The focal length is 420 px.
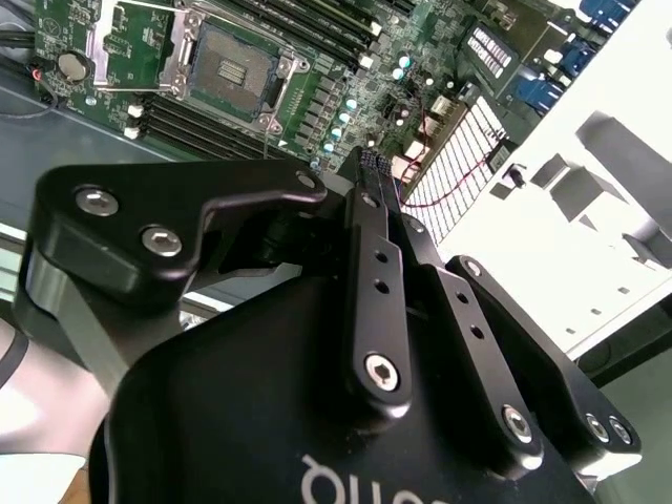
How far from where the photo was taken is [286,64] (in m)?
0.307

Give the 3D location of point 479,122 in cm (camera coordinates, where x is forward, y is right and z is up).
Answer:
(26.7, 9.4, 8.2)

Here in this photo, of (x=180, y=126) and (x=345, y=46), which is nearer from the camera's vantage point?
(x=345, y=46)

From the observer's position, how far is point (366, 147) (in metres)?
0.348

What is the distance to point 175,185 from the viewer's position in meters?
0.089

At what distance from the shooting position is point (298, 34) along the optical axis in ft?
0.975

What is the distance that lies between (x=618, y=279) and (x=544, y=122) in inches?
14.55

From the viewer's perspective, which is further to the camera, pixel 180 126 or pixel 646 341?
pixel 646 341

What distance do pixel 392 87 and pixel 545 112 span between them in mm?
162

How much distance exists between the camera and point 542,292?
18.64 inches

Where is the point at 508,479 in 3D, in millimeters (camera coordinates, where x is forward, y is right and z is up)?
(72, 31, -40)

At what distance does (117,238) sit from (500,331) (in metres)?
0.096

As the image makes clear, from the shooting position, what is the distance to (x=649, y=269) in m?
0.446

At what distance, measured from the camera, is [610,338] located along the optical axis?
66.88 inches

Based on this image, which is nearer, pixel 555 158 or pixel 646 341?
pixel 555 158

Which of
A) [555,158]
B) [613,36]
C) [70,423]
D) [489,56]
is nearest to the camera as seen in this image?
[613,36]

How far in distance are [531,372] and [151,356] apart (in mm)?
89

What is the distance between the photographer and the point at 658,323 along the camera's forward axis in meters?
1.623

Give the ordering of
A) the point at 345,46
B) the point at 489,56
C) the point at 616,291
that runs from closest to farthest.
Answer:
the point at 489,56, the point at 345,46, the point at 616,291

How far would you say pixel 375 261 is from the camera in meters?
0.096

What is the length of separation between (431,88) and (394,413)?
297 millimetres

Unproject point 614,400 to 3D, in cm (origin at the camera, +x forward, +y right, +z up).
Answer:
(181.8, 124.2, -66.4)

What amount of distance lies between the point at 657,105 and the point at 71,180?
412mm
